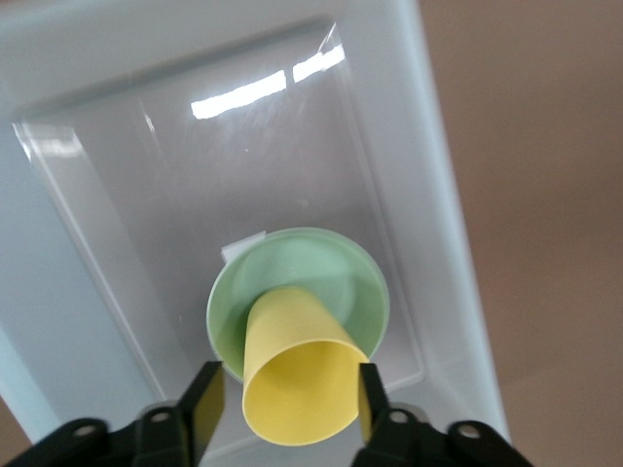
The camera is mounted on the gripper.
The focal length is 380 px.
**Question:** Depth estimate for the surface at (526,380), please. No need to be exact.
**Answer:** 35 cm

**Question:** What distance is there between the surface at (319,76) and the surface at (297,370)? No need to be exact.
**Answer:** 20 cm

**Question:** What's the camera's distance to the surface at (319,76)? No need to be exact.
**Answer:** 26 cm

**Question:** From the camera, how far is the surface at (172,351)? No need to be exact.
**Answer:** 29 cm

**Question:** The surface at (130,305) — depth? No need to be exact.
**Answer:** 28 cm

